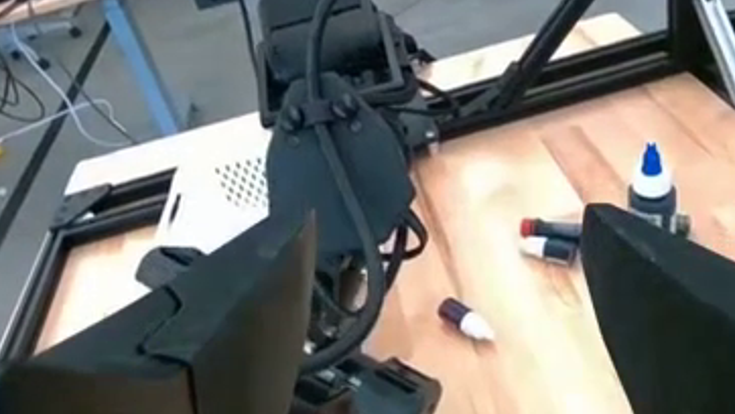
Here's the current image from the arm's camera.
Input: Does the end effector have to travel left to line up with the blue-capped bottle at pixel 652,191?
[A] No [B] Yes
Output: A
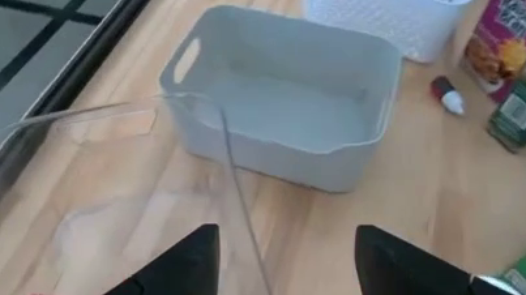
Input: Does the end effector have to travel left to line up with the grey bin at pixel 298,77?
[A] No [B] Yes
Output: A
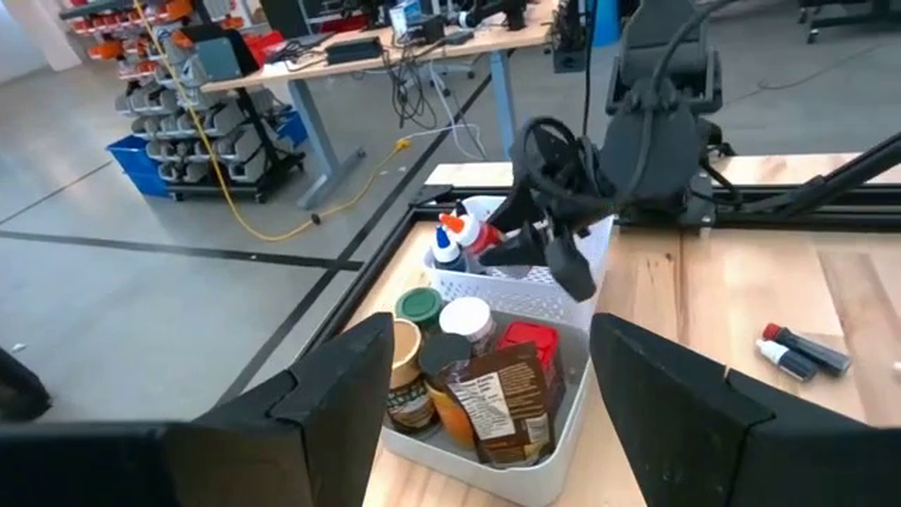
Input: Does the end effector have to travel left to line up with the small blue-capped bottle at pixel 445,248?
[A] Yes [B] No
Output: A
